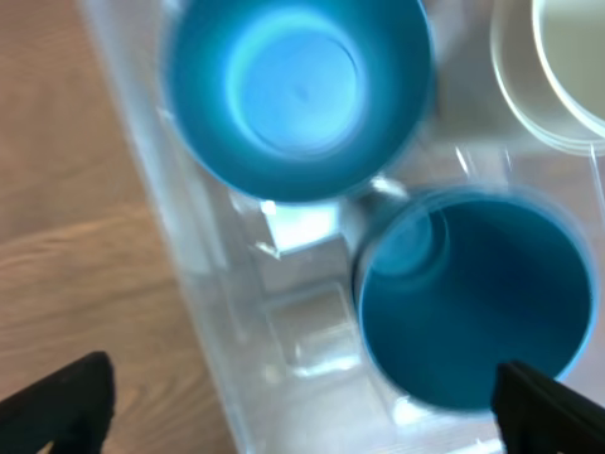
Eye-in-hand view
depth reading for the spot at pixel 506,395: 3.5 inches.
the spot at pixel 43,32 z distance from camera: 13.6 inches.
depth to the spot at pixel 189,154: 14.0 inches.
